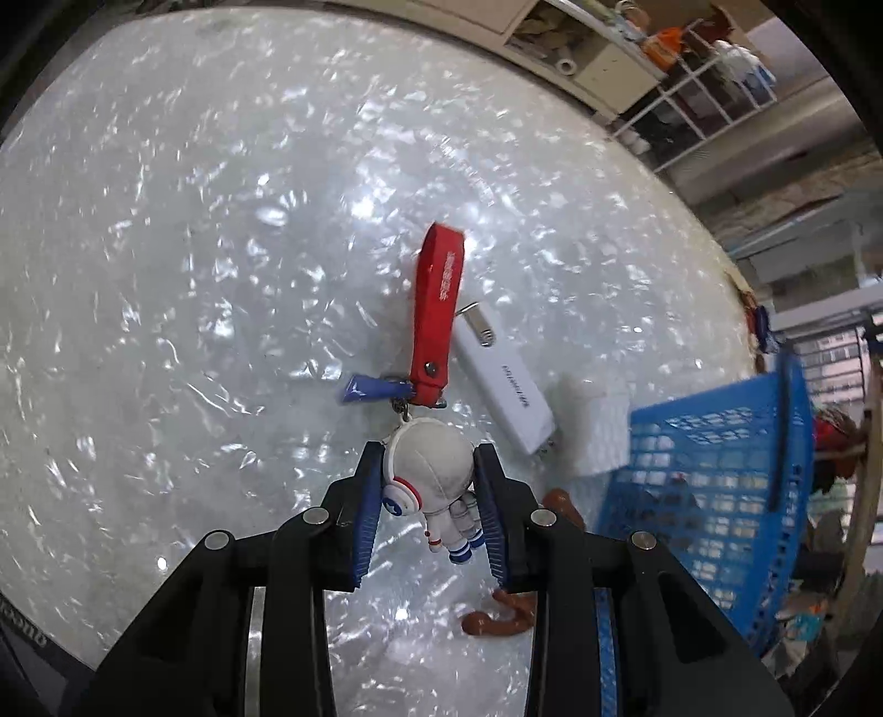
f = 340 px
Operator: To set a sponge in the opposite half of the image from the part of the basket near column 716, row 479, should the robot put it in the left or right half?
[1] left [2] right
Robot: [1] left
Operator: Would a gripper entering from the left border of the photo reach the basket near column 716, row 479 sooner than one entering from the right border?
[1] yes [2] no
Robot: [2] no
